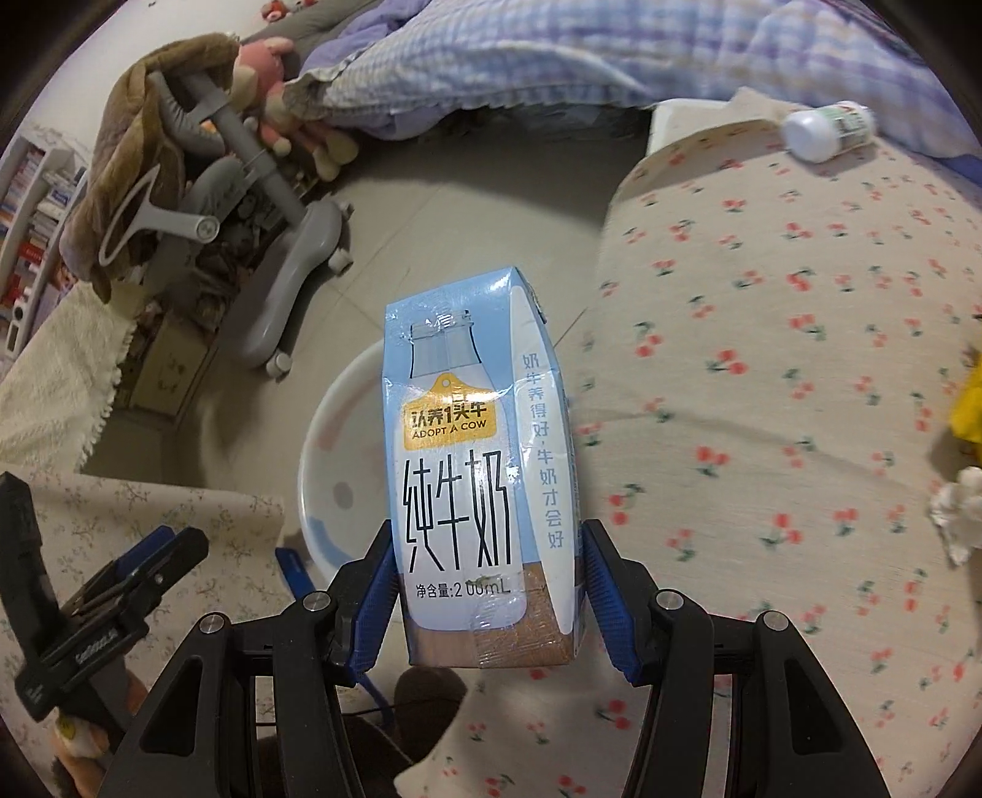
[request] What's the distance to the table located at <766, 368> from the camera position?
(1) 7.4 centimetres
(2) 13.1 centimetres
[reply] 2
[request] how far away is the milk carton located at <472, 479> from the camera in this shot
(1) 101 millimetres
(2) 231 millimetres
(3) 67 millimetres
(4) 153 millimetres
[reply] 1
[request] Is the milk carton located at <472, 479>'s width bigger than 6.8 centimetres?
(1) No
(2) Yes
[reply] 1
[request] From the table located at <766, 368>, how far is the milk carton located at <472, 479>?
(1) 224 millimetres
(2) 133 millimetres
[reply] 2
